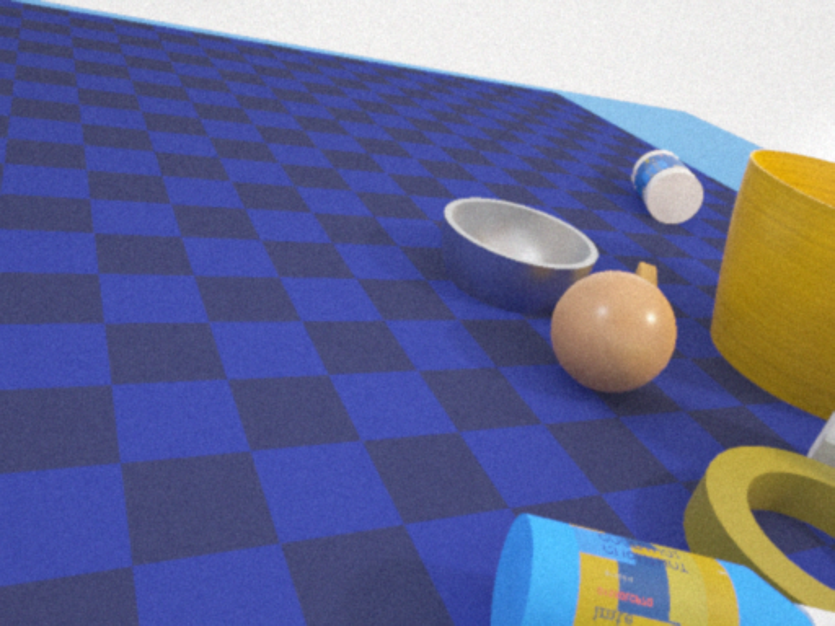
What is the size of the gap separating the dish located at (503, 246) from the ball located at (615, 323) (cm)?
2.7
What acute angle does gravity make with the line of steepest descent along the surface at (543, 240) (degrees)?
14
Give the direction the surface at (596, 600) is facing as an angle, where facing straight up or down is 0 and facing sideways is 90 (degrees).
41
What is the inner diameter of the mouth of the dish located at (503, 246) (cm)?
9.7
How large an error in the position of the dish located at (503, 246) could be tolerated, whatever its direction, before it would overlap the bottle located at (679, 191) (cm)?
23.2
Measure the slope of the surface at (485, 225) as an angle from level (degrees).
75
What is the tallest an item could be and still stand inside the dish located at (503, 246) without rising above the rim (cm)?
3.8
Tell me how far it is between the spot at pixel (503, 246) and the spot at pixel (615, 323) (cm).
18.0
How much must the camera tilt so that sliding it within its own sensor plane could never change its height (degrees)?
62
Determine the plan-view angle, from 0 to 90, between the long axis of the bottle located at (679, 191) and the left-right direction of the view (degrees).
86
